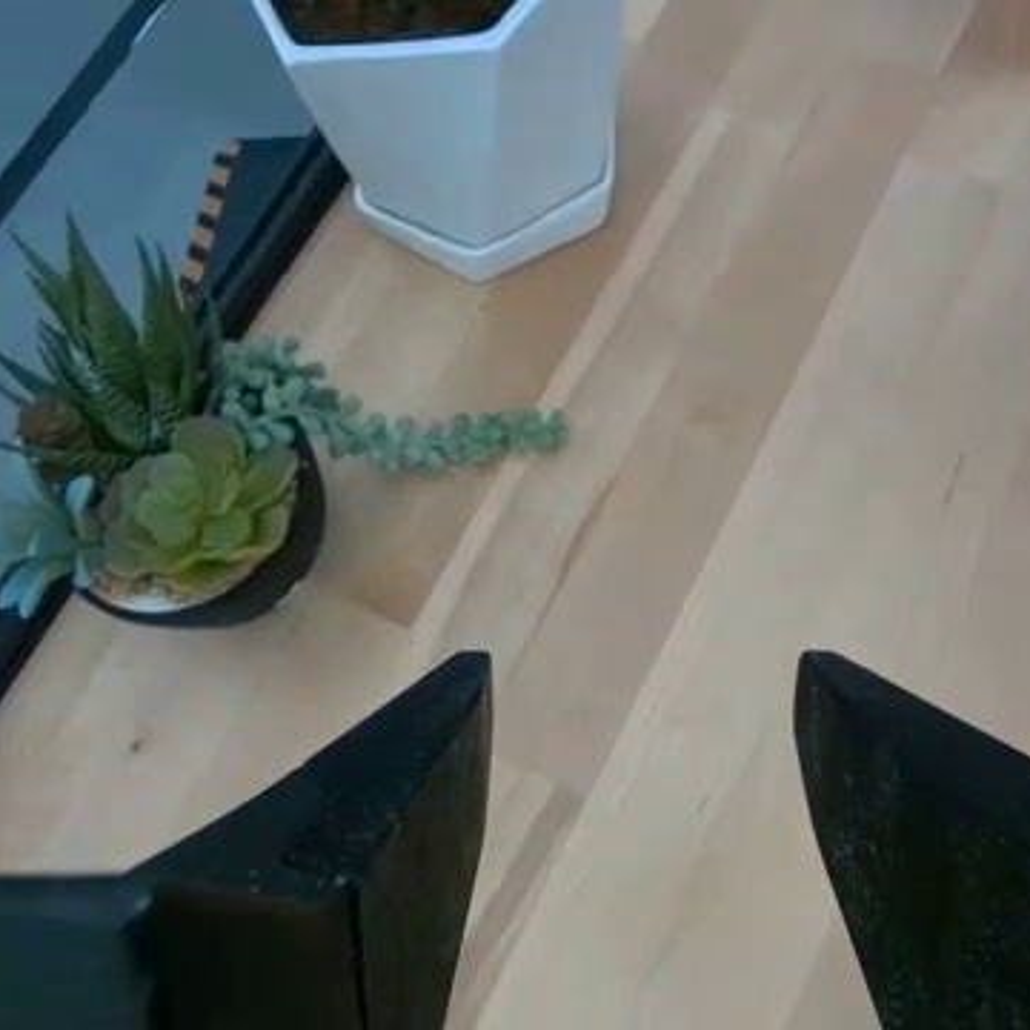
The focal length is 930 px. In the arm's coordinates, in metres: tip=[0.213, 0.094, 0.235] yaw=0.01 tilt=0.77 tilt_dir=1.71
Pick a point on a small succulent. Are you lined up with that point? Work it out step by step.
Small succulent: pixel (161, 473)
Spot straight below the gripper: (669, 847)
Gap right in the picture ≈ -0.163 m
Gap up in the picture ≈ 0.114 m
Picture right, in the arm's axes = (cos(yaw), sin(yaw)) = (cos(0.01), sin(0.01)) = (1.000, 0.010)
Picture up, in the arm's axes = (-sin(yaw), cos(yaw)) = (-0.010, 1.000)
Move = gap right × picture right + gap up × picture up = -0.163 × (1.000, 0.010) + 0.114 × (-0.010, 1.000) = (-0.164, 0.112) m
Target = tip + move = (0.213, 0.094) + (-0.164, 0.112) = (0.049, 0.206) m
Distance to move = √((-0.164)² + 0.112²) = 0.199 m
Lined up (within 0.02 m)? 0.199 ≥ 0.02, so no
